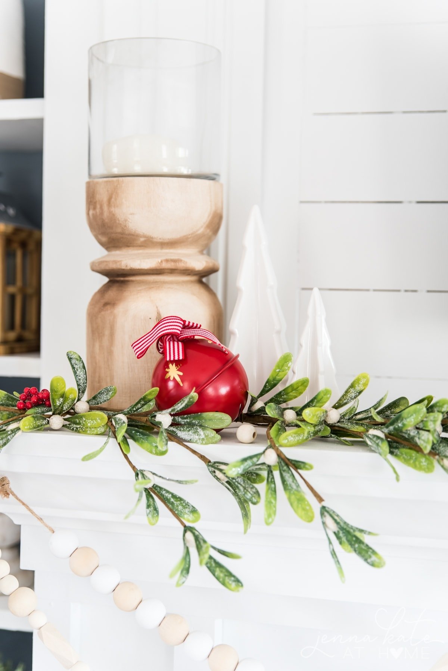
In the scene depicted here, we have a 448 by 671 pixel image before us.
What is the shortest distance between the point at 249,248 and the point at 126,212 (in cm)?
14

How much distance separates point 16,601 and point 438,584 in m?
0.40

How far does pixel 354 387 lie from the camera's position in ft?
1.74

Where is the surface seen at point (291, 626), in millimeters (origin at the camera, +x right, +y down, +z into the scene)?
(74, 320, 629)

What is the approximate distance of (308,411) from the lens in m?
0.48

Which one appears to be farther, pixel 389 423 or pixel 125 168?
pixel 125 168

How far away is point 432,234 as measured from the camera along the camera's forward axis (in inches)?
29.5

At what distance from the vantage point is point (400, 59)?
748 mm

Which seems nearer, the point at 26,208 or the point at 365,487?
the point at 365,487

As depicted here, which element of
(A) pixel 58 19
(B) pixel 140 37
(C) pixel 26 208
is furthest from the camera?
(C) pixel 26 208

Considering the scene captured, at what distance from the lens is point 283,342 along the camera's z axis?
2.07 ft

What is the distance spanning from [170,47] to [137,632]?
67 cm

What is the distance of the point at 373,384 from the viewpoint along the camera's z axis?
763 mm

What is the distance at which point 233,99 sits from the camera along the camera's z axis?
77 centimetres

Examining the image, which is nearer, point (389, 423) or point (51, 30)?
point (389, 423)

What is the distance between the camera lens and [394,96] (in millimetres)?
752

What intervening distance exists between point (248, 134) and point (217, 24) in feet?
0.50

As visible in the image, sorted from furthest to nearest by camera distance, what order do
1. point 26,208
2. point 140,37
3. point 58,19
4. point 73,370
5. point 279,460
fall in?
point 26,208 > point 58,19 > point 140,37 > point 73,370 > point 279,460

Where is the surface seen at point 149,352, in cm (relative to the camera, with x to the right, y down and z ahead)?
(-8, 2, 60)

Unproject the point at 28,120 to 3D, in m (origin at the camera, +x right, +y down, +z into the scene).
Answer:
(-0.28, -0.31, 0.82)

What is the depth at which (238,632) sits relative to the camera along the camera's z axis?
646 mm

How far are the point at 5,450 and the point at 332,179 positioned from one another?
527 millimetres

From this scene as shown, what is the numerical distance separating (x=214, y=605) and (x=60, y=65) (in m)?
0.73
